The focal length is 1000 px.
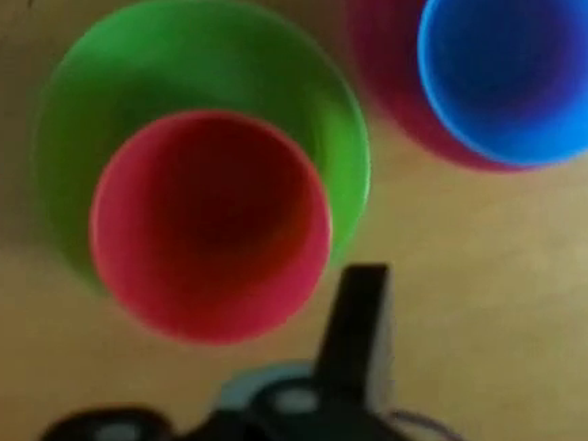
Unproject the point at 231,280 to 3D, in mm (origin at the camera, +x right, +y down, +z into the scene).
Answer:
(-22, 22, 374)

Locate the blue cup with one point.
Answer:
(533,48)

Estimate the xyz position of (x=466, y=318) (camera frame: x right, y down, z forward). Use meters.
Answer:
(0.074, 0.042, 0.423)

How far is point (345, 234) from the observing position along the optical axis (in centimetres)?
37.8

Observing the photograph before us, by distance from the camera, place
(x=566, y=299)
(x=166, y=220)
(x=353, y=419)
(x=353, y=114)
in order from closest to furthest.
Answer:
(x=353, y=419)
(x=353, y=114)
(x=166, y=220)
(x=566, y=299)

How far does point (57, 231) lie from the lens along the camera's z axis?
375 mm

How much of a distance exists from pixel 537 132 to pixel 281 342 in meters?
0.14

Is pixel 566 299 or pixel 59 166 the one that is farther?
pixel 566 299

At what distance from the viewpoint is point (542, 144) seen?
1.206 feet

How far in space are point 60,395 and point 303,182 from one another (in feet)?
0.49

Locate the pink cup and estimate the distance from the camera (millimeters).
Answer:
(211, 227), 408 millimeters

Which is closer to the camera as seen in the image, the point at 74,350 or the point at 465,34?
the point at 465,34

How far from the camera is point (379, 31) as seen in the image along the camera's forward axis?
372mm

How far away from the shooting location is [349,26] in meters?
0.37

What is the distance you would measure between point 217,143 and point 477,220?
0.11 metres

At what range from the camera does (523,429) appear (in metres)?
0.43

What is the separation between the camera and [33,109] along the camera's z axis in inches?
16.37

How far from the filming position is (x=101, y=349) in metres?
0.43

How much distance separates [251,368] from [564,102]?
0.17m
